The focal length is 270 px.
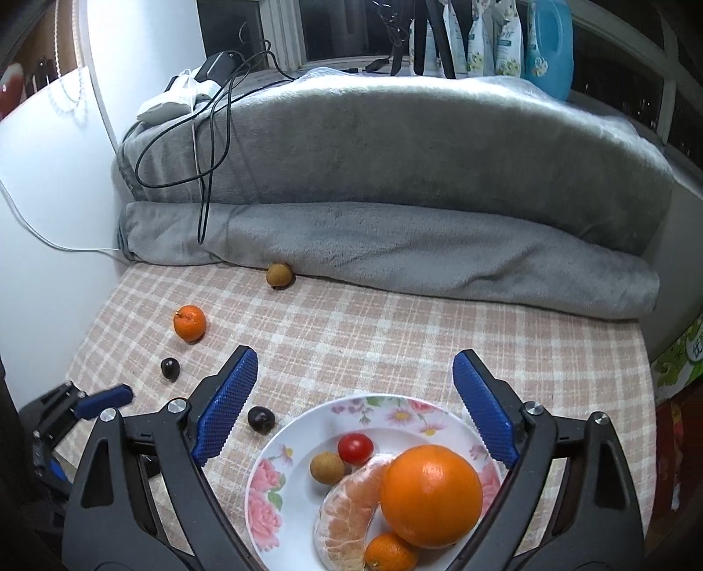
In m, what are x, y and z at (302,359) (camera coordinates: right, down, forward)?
(-0.048, 0.079, 0.247)

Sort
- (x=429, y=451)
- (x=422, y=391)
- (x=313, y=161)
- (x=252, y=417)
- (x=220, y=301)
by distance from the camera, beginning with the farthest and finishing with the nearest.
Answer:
(x=220, y=301), (x=313, y=161), (x=422, y=391), (x=252, y=417), (x=429, y=451)

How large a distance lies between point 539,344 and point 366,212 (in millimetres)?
230

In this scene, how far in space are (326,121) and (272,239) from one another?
0.464ft

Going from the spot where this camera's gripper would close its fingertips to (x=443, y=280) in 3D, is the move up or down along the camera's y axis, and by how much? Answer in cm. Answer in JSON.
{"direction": "up", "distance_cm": 3.4}

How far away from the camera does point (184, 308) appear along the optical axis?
0.26 m

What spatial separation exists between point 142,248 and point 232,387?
16.75 inches

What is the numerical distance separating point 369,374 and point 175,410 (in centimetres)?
18.8

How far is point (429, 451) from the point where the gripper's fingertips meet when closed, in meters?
0.08

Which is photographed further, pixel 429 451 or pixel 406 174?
pixel 406 174

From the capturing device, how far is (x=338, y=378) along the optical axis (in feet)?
0.76

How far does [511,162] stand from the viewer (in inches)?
8.13

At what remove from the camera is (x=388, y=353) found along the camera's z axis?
9.57 inches

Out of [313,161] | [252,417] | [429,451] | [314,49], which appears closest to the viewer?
[429,451]

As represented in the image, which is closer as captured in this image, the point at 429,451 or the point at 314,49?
the point at 429,451

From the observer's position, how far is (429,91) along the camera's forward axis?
18.9cm

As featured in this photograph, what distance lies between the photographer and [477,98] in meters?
0.18

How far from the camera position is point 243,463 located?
17.7 centimetres

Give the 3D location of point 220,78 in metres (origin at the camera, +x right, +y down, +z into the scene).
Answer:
(-0.208, -0.312, 0.301)

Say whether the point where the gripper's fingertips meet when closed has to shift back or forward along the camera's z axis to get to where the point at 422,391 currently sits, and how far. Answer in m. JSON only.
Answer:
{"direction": "forward", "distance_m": 0.085}

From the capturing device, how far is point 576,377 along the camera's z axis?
19.1cm

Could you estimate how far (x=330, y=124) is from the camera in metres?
0.23

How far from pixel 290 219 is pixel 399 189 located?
0.407 feet

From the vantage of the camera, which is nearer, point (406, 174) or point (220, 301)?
point (406, 174)

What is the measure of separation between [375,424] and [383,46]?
3.498 feet

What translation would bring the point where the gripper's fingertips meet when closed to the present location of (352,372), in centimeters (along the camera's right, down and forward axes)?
(-0.2, 5.0, 10.5)

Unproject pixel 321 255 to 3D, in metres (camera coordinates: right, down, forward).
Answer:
(-0.033, -0.023, 0.286)
